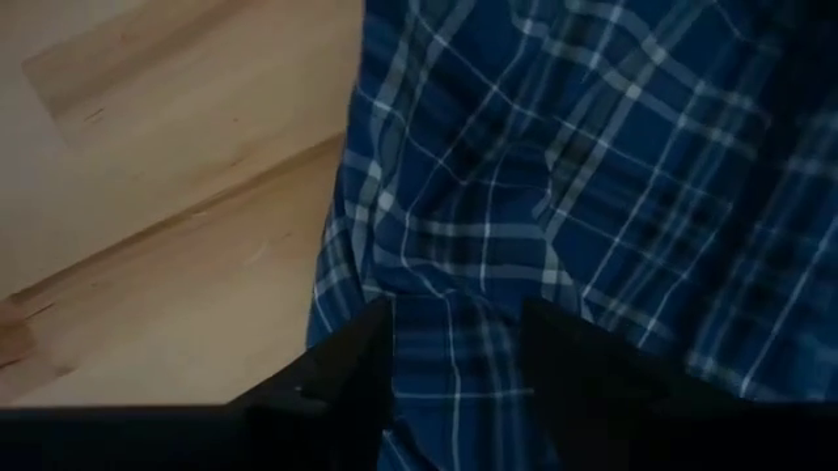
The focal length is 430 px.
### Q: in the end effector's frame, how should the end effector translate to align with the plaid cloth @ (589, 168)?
Right: 70 millimeters / up: 18 millimeters

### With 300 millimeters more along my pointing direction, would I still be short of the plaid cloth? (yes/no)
No

